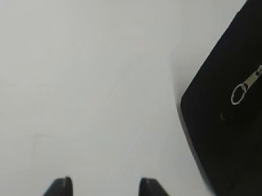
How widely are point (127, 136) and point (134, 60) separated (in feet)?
0.522

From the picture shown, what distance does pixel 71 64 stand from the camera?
1.737 ft

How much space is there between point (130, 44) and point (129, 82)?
0.315ft

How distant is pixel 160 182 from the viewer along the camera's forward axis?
0.408 m

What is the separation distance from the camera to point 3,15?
0.592m

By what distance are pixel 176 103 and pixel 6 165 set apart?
0.809 ft

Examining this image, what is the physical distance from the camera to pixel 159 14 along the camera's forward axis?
26.20 inches

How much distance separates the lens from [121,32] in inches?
24.08

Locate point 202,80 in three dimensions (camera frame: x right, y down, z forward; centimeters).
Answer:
(8.7, -2.1, 43.4)

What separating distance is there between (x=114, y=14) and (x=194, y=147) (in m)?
0.314

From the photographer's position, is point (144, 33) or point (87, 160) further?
point (144, 33)

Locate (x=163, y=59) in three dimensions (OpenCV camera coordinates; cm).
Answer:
(5.2, -6.3, 57.2)

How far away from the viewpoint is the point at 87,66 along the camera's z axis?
53.3cm

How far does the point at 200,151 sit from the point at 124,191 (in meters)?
0.109

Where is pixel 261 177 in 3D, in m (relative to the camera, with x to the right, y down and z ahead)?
(0.133, 0.082, 0.370)

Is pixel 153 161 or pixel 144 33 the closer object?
pixel 153 161

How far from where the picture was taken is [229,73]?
14.92 inches

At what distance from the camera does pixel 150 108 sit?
489 millimetres

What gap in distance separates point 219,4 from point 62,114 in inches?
16.96

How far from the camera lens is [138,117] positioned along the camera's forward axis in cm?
47.3
